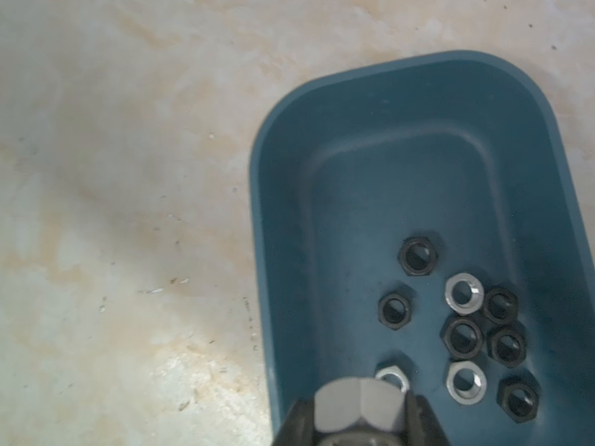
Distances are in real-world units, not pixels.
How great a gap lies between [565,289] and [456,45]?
17.7 cm

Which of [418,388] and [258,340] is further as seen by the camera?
[258,340]

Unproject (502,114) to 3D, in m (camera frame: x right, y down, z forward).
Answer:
(0.126, -0.062, 0.185)

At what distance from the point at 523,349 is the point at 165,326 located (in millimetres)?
241

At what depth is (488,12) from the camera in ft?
0.749

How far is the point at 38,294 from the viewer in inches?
11.77

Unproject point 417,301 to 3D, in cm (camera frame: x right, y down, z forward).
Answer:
(8.1, 5.0, 21.7)

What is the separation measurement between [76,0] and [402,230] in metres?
0.335

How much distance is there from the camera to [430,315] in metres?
0.214

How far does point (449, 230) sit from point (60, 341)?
29.3cm

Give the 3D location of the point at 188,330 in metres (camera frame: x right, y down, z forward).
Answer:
(-0.074, 0.071, 0.262)

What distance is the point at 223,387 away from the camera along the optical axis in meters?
0.249

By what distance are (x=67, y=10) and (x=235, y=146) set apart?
0.197m

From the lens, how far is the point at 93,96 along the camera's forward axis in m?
0.310

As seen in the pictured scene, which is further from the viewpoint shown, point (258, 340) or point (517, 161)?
point (258, 340)

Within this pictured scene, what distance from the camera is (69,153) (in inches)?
12.18

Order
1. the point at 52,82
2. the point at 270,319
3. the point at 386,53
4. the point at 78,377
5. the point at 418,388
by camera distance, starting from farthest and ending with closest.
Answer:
the point at 52,82, the point at 78,377, the point at 386,53, the point at 418,388, the point at 270,319

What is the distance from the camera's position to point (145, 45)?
303 millimetres

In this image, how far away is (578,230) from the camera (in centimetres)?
14.0

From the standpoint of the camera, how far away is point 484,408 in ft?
0.646

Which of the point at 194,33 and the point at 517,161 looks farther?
the point at 194,33

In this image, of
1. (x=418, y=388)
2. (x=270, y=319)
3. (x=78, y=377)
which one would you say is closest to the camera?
(x=270, y=319)

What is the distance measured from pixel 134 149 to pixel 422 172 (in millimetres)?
225
